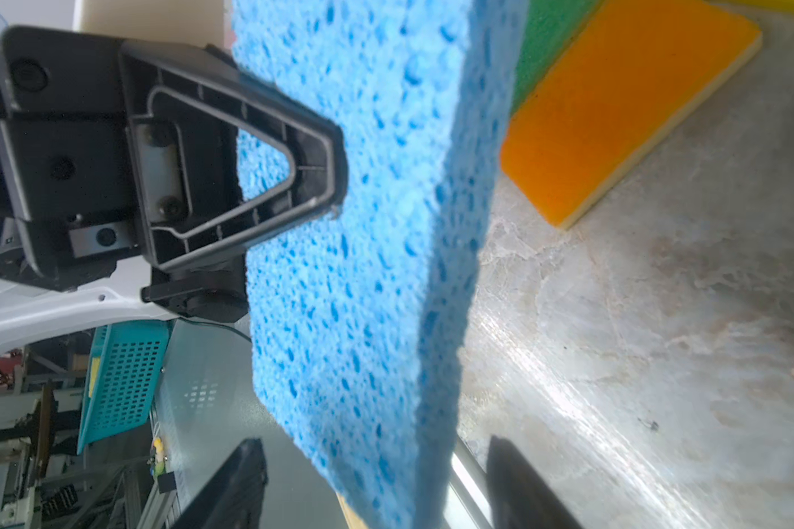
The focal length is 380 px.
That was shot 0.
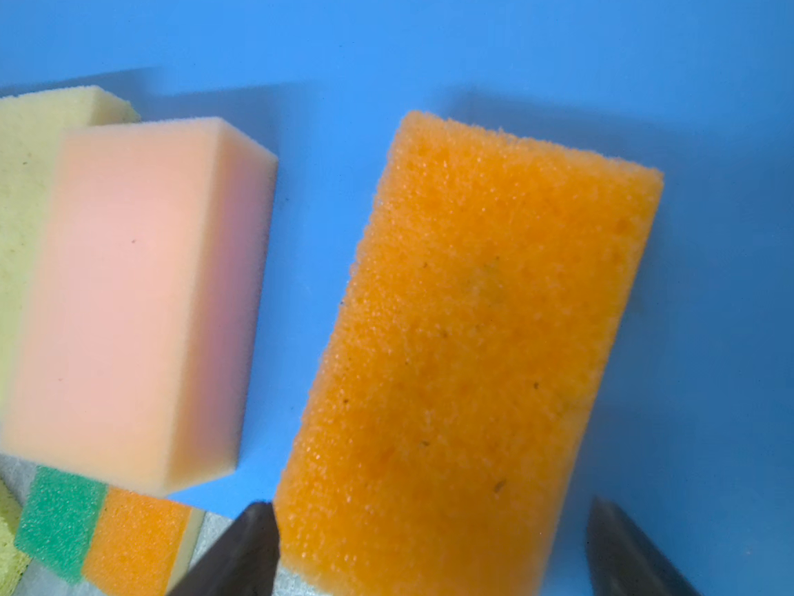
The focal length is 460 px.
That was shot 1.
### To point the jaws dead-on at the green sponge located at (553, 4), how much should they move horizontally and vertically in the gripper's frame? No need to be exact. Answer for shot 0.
112mm right / 105mm up

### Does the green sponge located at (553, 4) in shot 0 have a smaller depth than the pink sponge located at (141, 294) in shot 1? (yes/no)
No

